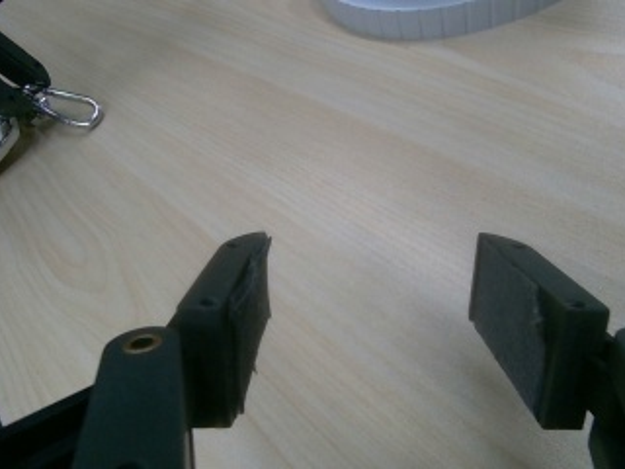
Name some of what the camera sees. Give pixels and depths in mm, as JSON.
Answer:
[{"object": "clip", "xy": [69, 106], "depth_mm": 287}]

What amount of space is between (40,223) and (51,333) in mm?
73

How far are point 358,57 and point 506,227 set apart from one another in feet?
0.386

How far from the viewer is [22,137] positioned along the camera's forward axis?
289mm

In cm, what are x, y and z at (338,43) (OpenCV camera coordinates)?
(1.4, -9.9, 22.0)

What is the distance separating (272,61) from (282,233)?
0.111 metres

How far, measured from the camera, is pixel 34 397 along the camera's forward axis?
7.12 inches

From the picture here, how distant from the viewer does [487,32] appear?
188 mm

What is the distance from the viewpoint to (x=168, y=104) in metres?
0.248

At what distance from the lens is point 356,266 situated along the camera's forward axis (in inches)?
6.17

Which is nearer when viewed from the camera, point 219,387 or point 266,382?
point 219,387

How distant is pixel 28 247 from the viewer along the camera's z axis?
231 millimetres

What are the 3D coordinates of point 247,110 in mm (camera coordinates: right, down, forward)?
(-33, -64, 221)

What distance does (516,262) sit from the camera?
82 millimetres

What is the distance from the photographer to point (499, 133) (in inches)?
6.35

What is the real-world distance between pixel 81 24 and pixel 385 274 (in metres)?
0.337

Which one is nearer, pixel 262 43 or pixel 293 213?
pixel 293 213

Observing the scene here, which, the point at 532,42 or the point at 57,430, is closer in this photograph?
the point at 57,430
